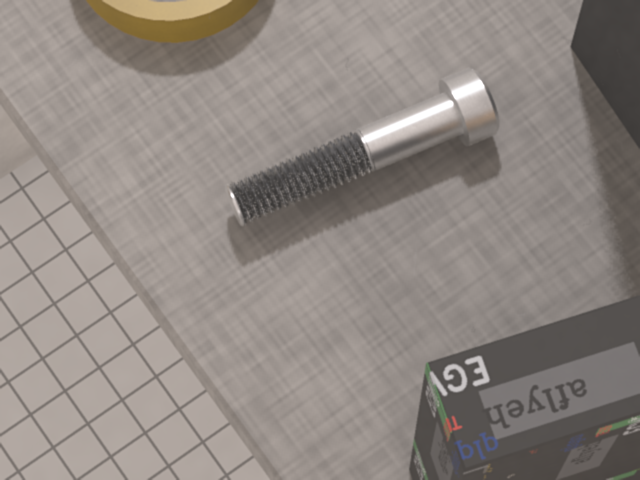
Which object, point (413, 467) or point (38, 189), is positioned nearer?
point (413, 467)

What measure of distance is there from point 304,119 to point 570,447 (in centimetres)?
25.5

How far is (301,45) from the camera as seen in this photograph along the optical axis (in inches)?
34.25

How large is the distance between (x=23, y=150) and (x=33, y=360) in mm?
193

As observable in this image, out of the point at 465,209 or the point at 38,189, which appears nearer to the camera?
the point at 465,209

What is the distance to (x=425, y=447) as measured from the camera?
722mm

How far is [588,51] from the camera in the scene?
2.785 ft

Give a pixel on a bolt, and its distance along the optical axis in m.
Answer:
[372, 147], 0.828 m

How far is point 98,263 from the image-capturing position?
5.878ft

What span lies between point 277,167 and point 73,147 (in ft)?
0.308

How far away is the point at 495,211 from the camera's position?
2.773 ft

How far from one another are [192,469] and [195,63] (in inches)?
35.84

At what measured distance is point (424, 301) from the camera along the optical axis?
833 millimetres

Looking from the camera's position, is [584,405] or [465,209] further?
[465,209]

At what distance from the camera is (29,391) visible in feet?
5.760

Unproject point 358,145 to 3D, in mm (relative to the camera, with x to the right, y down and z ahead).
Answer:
(16, -40, 830)

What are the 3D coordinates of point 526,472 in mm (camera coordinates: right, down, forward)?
(70, 79, 672)

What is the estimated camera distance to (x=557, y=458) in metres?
0.665
